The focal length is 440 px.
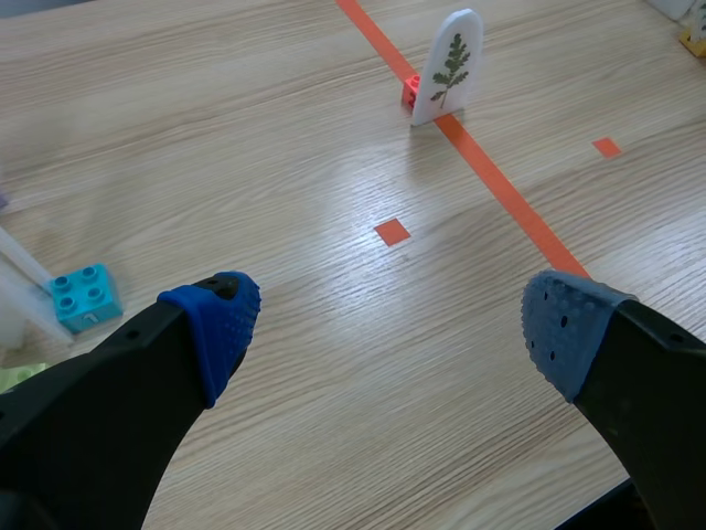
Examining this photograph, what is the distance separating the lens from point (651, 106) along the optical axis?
0.409 m

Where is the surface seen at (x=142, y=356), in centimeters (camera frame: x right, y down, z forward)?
(-4.0, 1.5, 8.1)

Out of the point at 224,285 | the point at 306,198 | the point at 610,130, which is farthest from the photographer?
the point at 610,130

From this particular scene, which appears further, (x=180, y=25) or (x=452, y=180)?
(x=180, y=25)

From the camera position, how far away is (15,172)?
1.100 feet

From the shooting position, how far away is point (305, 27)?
0.443 metres

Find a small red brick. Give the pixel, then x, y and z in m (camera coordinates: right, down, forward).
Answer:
(410, 91), at (0.047, -0.161, 0.380)

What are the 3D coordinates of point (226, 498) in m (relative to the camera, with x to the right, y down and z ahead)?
(-0.071, 0.122, 0.234)

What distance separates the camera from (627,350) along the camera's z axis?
83mm

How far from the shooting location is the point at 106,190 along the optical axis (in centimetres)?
33.1

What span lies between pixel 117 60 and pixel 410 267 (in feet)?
1.127

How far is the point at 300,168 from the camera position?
0.350m

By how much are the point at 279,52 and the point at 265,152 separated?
13.4cm

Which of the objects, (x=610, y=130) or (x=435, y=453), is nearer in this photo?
(x=435, y=453)

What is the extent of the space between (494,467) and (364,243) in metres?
0.168

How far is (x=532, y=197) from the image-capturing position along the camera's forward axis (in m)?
0.347

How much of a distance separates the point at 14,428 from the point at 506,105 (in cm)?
42.7

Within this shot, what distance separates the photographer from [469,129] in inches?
15.02
